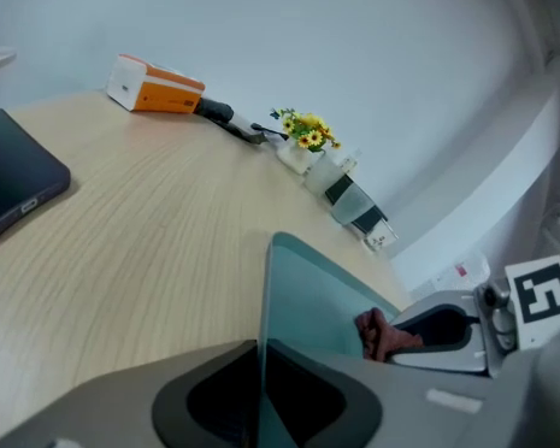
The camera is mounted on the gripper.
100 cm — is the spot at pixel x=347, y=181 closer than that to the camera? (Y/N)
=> Y
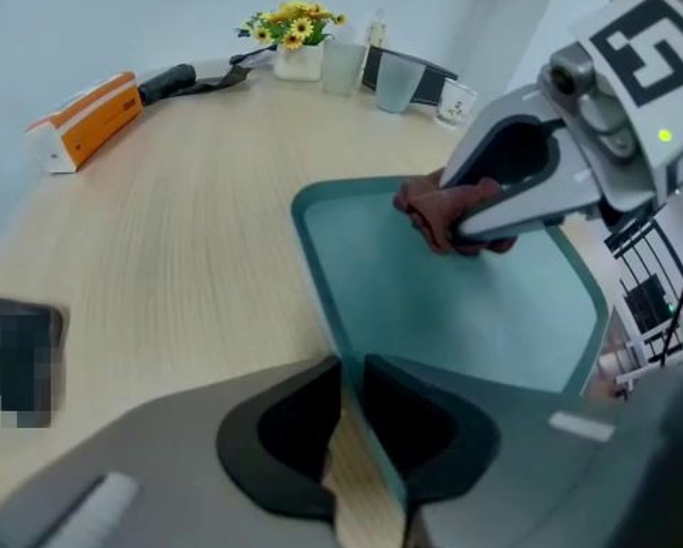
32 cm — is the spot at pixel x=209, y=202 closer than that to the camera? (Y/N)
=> Y
